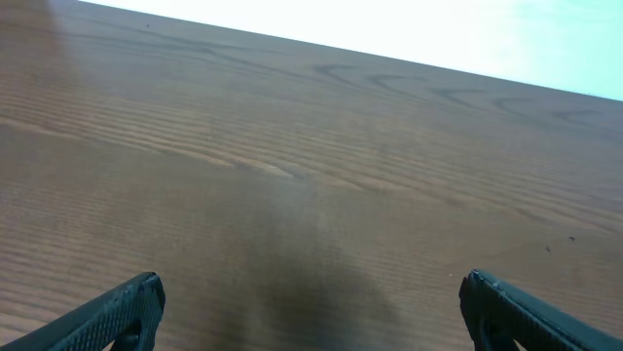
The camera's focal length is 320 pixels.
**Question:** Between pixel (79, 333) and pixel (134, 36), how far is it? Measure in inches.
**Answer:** 21.9

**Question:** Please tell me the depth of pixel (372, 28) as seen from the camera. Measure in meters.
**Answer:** 0.551

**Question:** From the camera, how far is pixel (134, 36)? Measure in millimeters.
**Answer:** 496

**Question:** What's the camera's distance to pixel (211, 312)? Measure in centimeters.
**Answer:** 21.8

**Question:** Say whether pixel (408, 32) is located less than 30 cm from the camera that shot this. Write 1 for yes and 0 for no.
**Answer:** 0

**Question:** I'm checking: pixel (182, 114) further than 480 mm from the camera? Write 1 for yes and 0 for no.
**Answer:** 0

